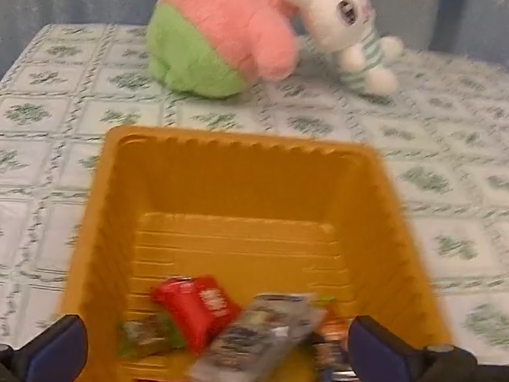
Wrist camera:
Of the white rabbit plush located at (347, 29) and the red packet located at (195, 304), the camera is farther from the white rabbit plush.
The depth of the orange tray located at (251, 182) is 38.5 centimeters.
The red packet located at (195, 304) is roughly 4.6 centimeters across.
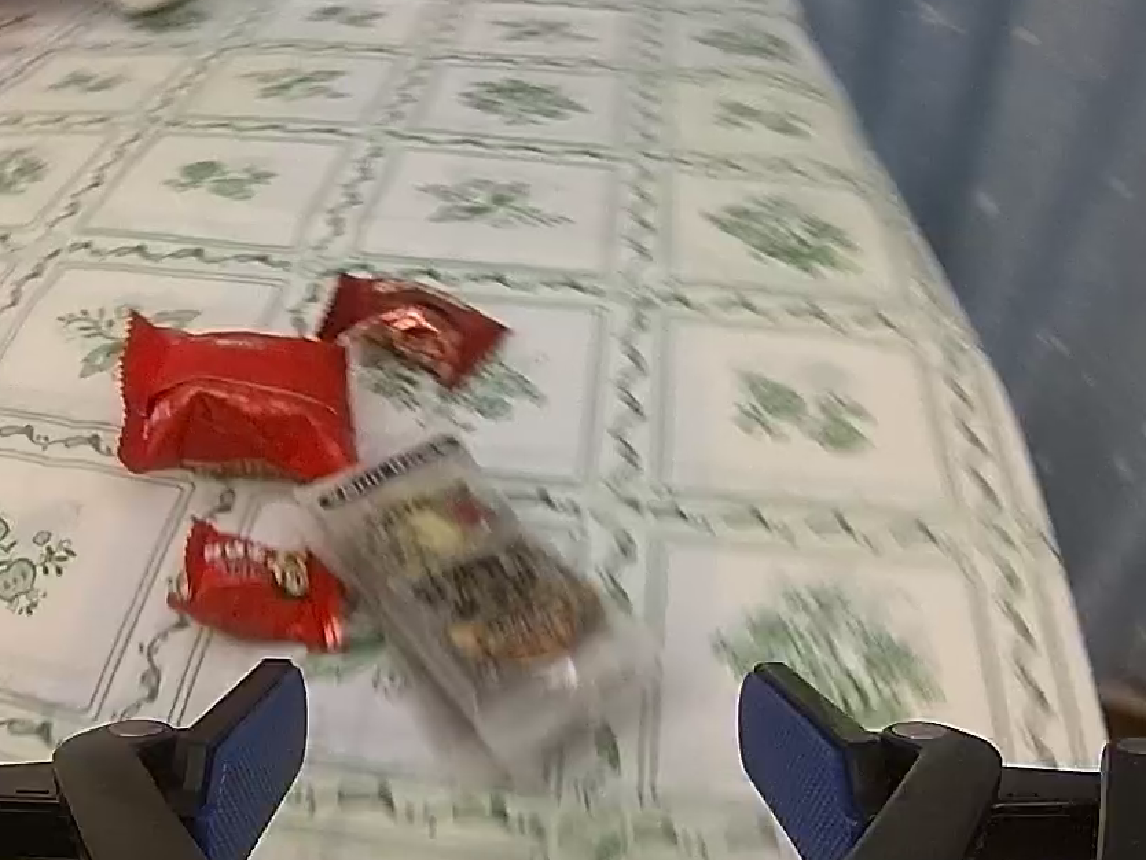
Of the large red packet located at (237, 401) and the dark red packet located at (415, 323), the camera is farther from the dark red packet.
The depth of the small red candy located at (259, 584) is 21.5 centimeters.
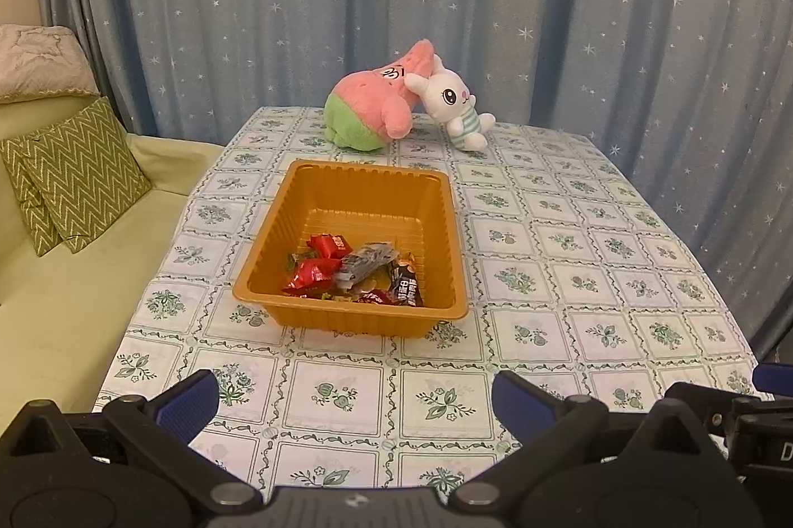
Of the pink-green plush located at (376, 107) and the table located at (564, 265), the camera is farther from the pink-green plush.
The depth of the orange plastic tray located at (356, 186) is 56.1 centimeters.
